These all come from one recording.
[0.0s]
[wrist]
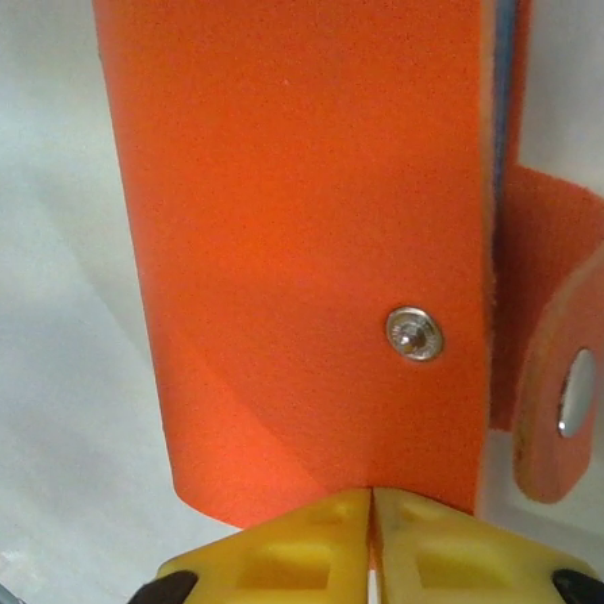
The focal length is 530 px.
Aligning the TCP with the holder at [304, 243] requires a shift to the left.
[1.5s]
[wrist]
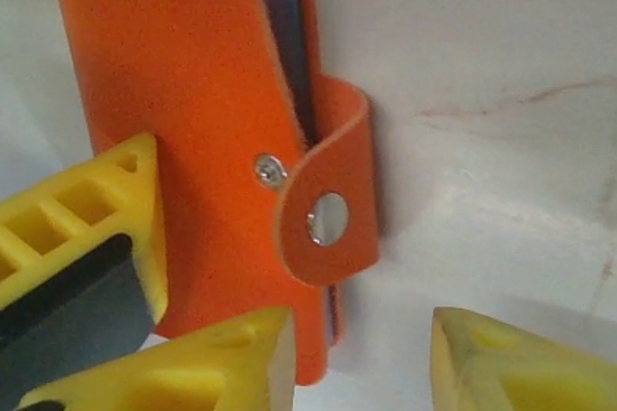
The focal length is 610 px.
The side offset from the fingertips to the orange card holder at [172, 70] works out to 41 millimetres to the left.
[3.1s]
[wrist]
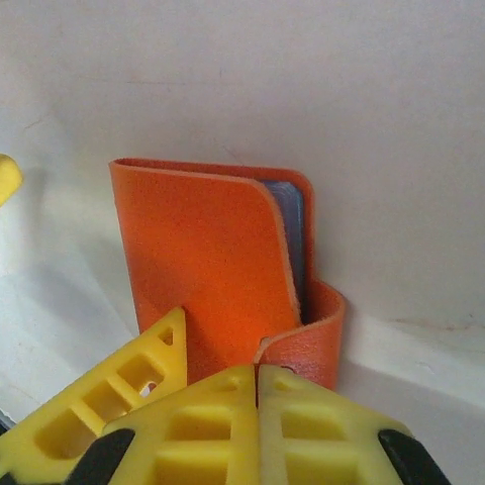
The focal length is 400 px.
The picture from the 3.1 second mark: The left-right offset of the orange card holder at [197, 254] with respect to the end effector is 17 millimetres to the left.
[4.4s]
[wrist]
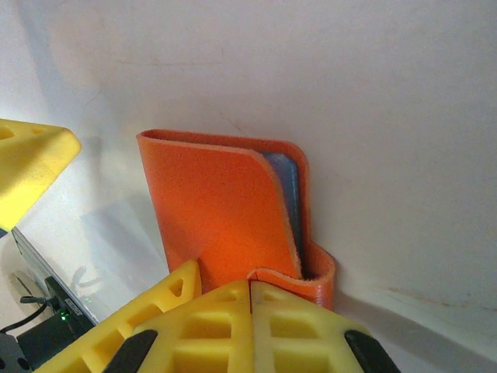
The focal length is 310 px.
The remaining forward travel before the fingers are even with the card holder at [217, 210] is 15 millimetres.
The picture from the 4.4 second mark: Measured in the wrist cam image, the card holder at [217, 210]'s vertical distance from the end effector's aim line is 22 millimetres up.
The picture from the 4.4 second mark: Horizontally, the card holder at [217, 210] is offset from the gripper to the left.
